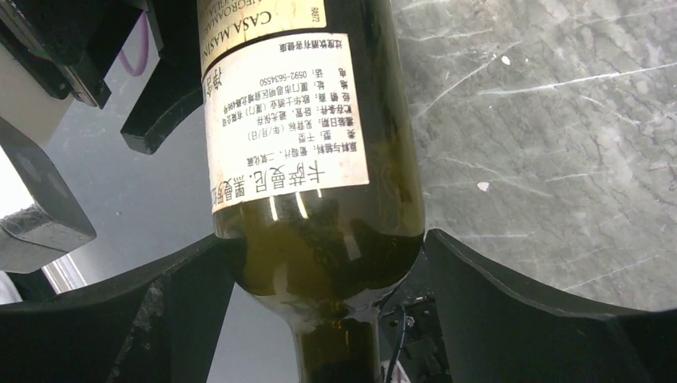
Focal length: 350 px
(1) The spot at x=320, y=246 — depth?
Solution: 9.9 cm
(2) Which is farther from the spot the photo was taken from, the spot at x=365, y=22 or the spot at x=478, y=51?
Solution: The spot at x=478, y=51
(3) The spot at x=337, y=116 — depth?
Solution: 10.1 cm
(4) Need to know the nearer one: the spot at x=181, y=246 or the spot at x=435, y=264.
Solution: The spot at x=435, y=264
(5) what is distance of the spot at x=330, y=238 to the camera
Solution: 9.9 cm
